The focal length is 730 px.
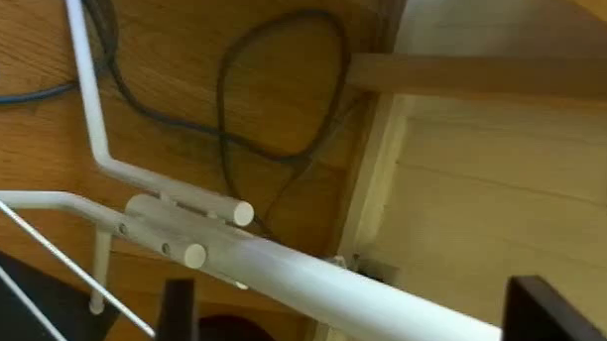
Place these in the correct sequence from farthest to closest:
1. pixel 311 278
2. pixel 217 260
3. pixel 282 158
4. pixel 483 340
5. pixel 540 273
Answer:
pixel 282 158, pixel 540 273, pixel 217 260, pixel 311 278, pixel 483 340

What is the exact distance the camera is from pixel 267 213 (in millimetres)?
1285

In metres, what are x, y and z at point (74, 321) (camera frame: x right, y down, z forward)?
(-0.347, 0.230, 1.061)

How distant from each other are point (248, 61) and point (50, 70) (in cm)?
34.0

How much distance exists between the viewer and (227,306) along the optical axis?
1268 millimetres

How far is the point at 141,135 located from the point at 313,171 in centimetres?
36.2

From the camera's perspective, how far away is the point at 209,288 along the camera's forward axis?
4.065 ft

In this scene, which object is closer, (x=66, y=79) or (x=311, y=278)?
(x=311, y=278)

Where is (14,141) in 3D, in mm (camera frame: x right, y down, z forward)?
(-397, -41, 965)

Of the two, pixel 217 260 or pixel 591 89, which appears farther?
pixel 591 89

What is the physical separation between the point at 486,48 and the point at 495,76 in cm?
11.0

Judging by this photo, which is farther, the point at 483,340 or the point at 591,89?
the point at 591,89

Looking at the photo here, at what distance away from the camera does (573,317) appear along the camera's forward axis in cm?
14.3

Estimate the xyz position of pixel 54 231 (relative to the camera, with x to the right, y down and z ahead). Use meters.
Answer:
(-0.363, 0.088, 1.021)

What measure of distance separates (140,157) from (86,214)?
0.402 m

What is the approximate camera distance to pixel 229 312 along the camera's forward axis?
1.272 m

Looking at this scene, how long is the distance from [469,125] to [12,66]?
0.752m

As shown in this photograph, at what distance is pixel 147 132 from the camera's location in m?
1.104

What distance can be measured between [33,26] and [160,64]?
0.667 ft

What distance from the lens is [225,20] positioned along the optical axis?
1162 mm

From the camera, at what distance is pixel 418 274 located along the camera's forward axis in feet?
4.274

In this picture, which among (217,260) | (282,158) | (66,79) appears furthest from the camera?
(282,158)

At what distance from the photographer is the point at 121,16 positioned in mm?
1046
